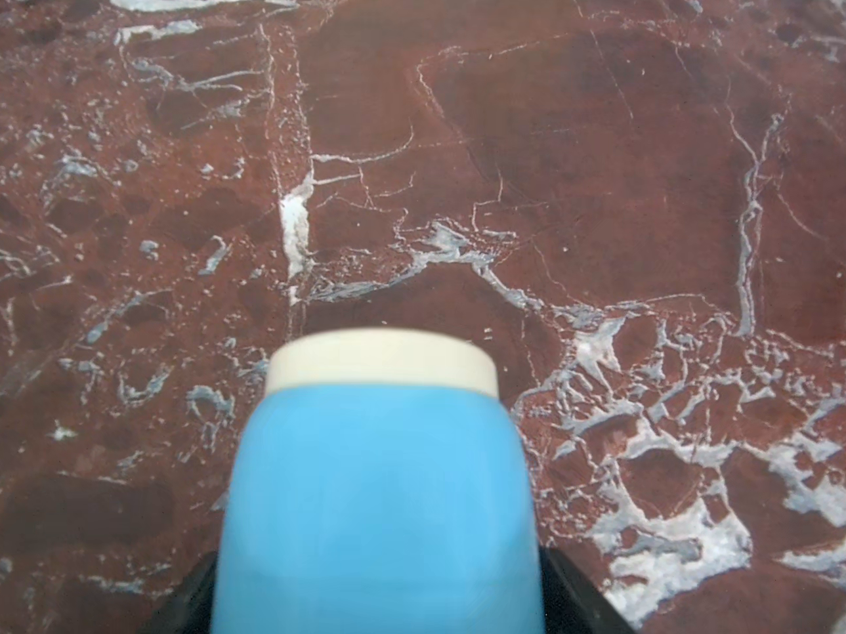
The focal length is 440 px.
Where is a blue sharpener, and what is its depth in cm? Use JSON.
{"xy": [375, 524], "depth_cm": 6.4}
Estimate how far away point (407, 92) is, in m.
0.20
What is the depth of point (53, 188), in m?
0.18
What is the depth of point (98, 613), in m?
0.13
